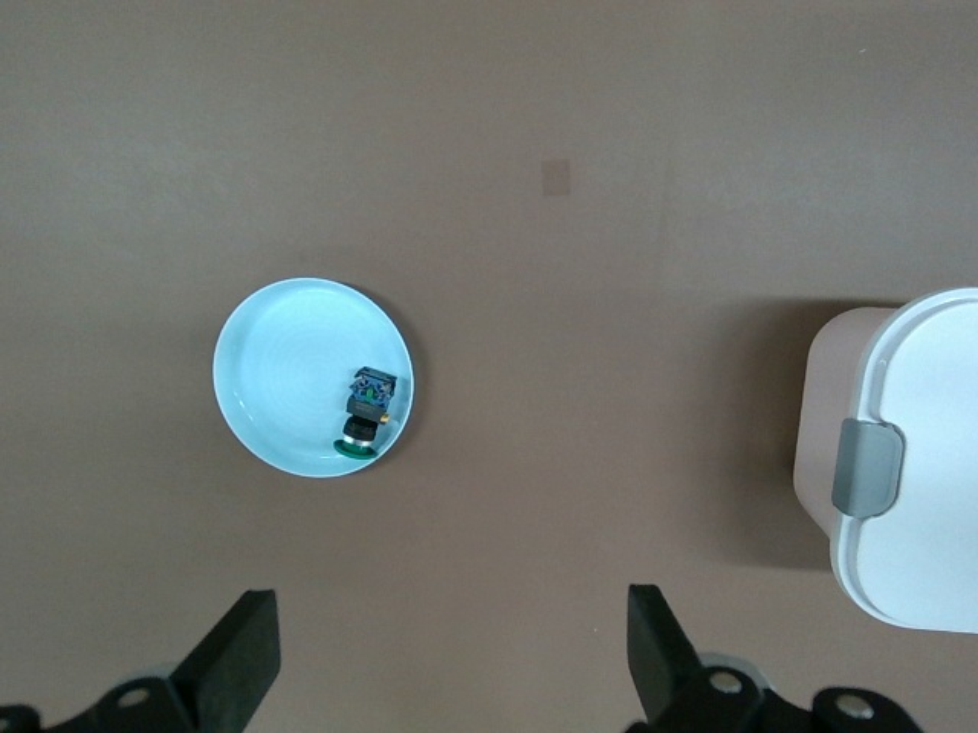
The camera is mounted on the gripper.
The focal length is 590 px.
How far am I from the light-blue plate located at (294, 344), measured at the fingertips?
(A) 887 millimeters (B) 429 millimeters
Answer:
B
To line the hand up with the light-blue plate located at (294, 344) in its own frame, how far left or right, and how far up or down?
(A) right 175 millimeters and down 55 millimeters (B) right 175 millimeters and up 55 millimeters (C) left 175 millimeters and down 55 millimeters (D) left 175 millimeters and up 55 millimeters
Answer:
D
